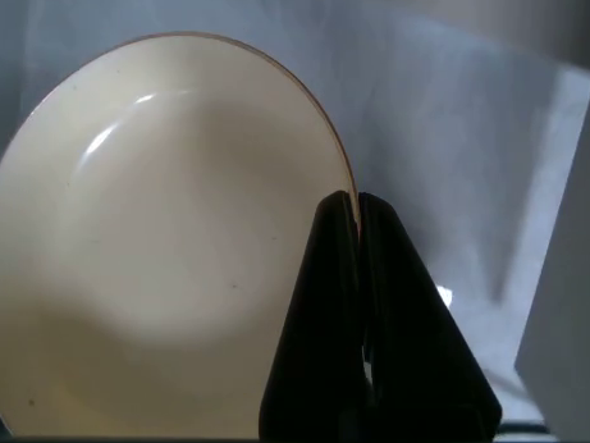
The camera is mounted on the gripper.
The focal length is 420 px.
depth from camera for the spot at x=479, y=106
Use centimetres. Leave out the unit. 64.0
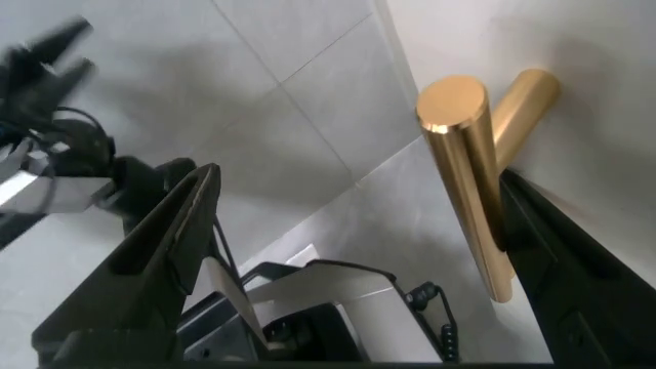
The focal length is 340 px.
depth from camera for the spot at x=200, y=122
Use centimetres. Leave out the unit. 63.7
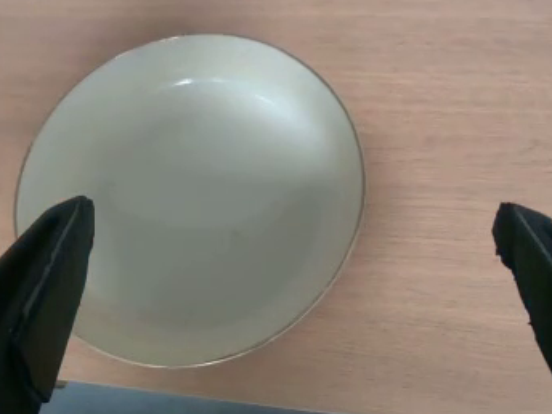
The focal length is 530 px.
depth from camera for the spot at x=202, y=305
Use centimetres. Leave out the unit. 23.7
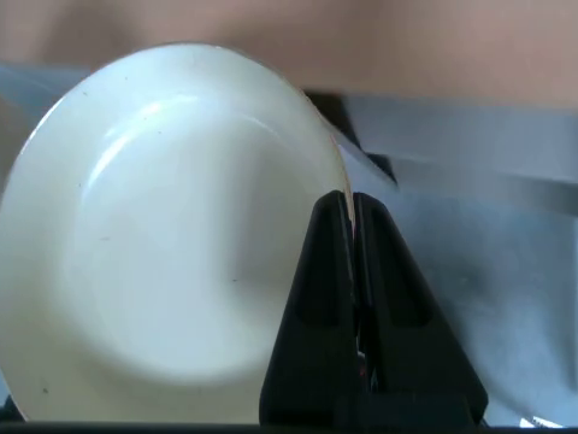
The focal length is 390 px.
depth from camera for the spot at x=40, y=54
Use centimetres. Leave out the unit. 42.7
